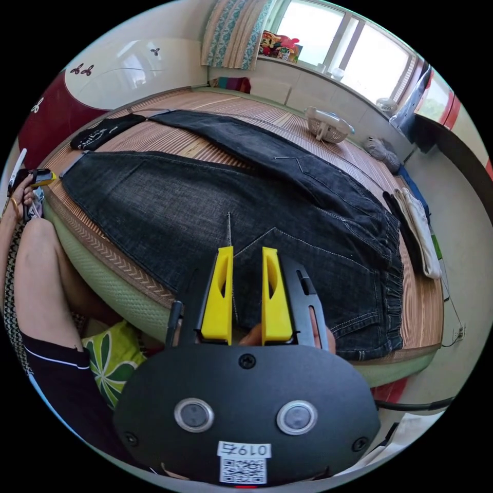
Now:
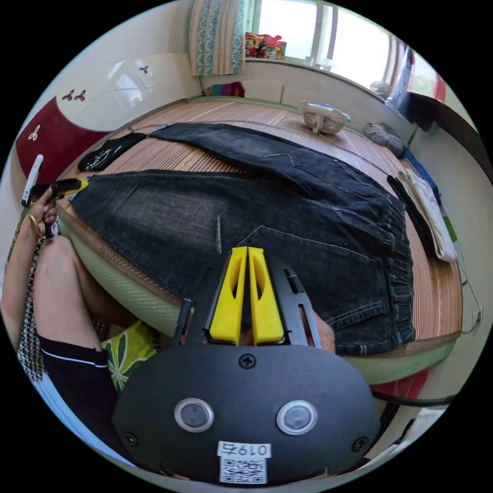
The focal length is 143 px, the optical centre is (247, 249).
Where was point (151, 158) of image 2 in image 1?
[150, 142]
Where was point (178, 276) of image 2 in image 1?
[181, 275]
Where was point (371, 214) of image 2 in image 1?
[372, 229]
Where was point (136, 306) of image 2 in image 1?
[126, 305]
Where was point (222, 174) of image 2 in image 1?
[232, 169]
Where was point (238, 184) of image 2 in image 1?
[250, 181]
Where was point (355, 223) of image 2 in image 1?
[360, 235]
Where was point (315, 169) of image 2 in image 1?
[322, 177]
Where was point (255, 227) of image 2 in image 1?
[268, 228]
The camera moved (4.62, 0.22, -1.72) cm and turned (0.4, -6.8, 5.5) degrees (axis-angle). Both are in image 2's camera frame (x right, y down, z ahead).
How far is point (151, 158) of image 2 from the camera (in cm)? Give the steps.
Same point in image 1: (150, 142)
Lens distortion: too large to triangulate
Depth: about 36.8 cm
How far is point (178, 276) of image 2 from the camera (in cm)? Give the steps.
Same point in image 1: (181, 275)
Lens distortion: too large to triangulate
Depth: about 21.7 cm
